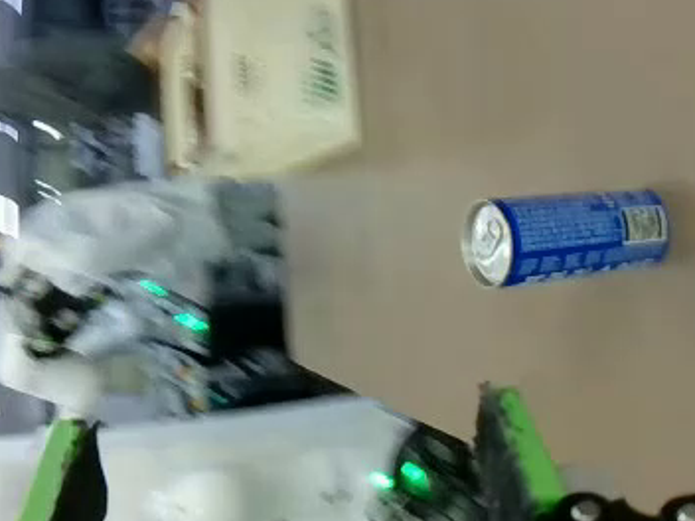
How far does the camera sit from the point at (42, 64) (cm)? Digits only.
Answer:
190
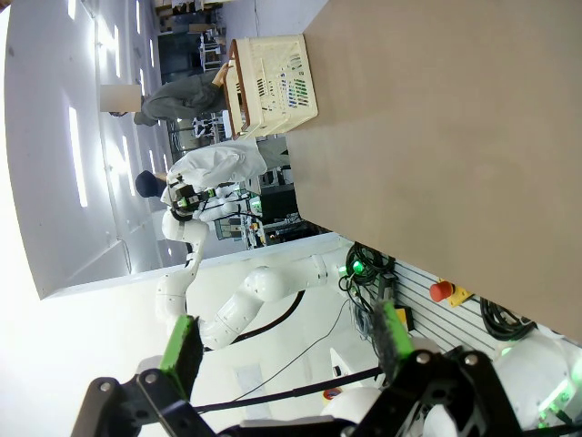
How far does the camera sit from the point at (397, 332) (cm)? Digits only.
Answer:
11
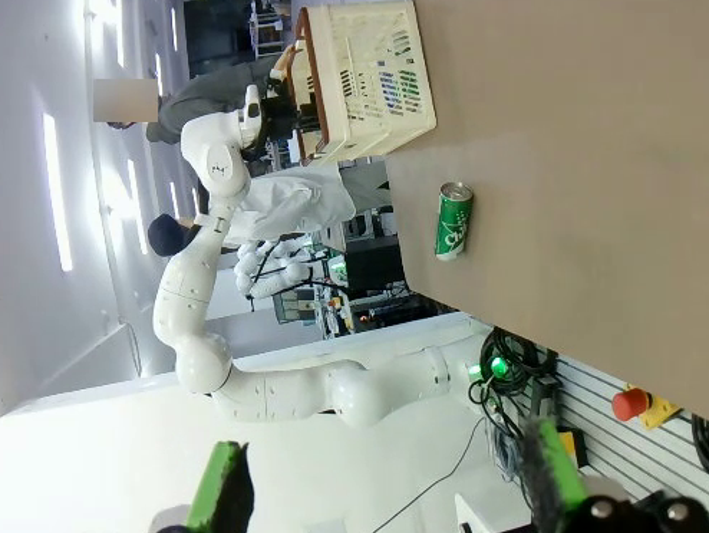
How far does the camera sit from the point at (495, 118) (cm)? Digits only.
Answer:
69
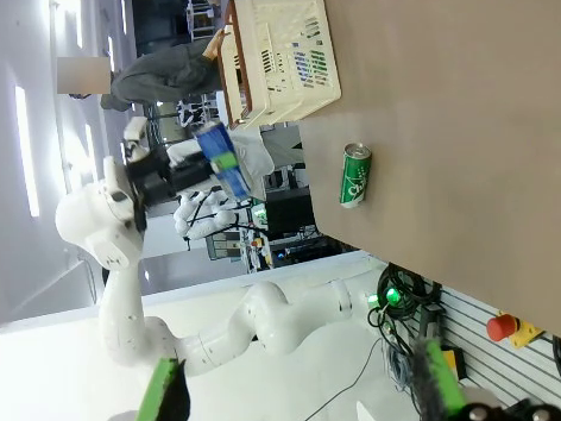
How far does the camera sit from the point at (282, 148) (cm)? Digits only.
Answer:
205
